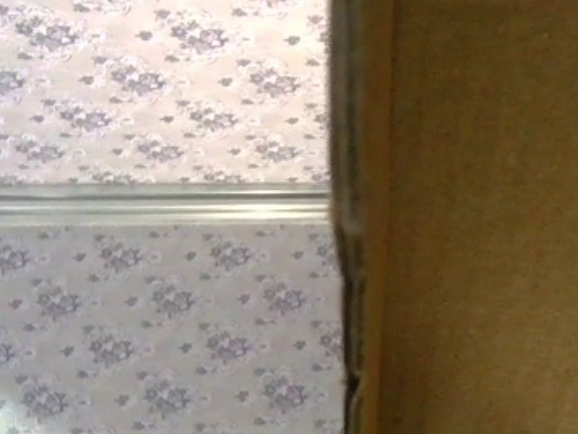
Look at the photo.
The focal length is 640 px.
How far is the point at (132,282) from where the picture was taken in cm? About 77 cm
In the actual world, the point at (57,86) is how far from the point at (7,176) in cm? About 18 cm
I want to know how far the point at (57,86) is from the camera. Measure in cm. About 65 cm
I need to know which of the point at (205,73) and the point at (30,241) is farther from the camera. The point at (30,241)
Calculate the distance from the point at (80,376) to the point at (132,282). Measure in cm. About 12 cm
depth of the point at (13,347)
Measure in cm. About 73 cm
